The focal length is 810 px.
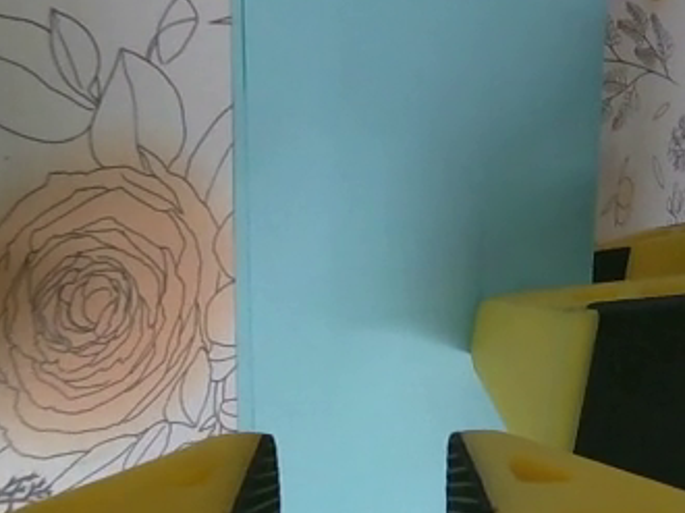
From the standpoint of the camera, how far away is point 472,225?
0.174m

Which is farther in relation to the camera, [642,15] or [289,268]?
[642,15]

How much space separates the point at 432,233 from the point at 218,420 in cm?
5.8

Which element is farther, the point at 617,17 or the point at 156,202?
the point at 617,17

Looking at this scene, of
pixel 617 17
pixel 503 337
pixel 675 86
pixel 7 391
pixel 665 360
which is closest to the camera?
pixel 7 391

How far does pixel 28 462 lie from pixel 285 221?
0.174 feet

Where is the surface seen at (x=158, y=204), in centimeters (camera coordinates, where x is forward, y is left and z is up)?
(11.8, 2.7, 0.8)

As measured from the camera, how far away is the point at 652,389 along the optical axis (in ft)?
0.431

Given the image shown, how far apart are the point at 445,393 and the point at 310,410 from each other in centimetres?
4.0

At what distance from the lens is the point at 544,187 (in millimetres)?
189

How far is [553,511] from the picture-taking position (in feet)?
0.239

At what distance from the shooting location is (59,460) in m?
0.116

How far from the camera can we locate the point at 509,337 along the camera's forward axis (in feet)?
0.514

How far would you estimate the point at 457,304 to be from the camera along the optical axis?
0.176 metres

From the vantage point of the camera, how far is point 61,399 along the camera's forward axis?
114mm

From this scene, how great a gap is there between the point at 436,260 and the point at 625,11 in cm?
9.6

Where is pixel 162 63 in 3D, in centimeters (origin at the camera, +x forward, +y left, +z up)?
(11.3, 2.6, 2.8)

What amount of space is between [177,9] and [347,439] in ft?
0.287

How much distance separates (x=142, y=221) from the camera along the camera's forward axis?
0.384 feet

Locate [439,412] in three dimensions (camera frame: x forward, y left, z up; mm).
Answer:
(179, -21, -33)

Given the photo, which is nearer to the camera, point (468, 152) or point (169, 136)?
point (169, 136)

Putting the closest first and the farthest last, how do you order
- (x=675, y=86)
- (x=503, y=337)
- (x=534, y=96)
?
(x=503, y=337)
(x=534, y=96)
(x=675, y=86)
